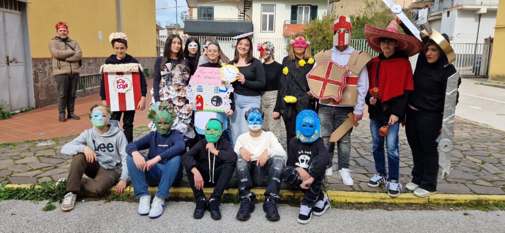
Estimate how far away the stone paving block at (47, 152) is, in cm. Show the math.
Endpoints: (35, 153), (55, 152)
Actual span: about 32.7 cm
Span in the image = sqrt((55 - 35)^2 + (153 - 152)^2) = 20 px
Focal length: about 360 px
Distance = focal length * actual span / span in the image = 360 * 32.7 / 20 = 588.6 cm
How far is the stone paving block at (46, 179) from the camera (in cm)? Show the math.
Endpoints: (38, 181), (52, 179)
Actual span: about 18.6 cm
Span in the image = sqrt((52 - 38)^2 + (181 - 179)^2) = 14 px
Distance = focal length * actual span / span in the image = 360 * 18.6 / 14 = 478.3 cm
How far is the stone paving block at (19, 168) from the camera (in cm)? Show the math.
Endpoints: (9, 168), (31, 168)
Actual span: about 30.2 cm
Span in the image = 31 - 9 = 22 px
Distance = focal length * actual span / span in the image = 360 * 30.2 / 22 = 494.2 cm
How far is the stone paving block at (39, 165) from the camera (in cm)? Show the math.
Endpoints: (27, 164), (52, 165)
Actual span: about 36.9 cm
Span in the image = sqrt((52 - 27)^2 + (165 - 164)^2) = 25 px
Distance = focal length * actual span / span in the image = 360 * 36.9 / 25 = 531.4 cm
